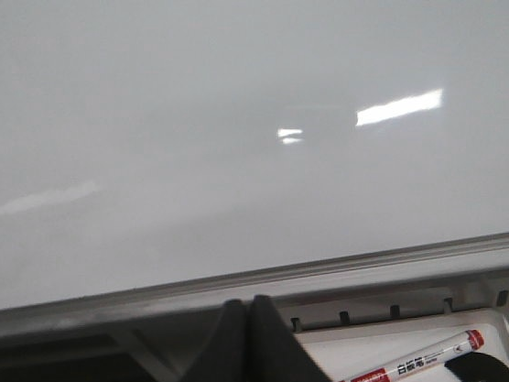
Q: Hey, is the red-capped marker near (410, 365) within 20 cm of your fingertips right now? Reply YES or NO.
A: NO
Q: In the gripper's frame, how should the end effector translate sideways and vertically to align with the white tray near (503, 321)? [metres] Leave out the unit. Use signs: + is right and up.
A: 0.197, -0.132
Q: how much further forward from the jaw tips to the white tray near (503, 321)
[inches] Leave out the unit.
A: 7.7
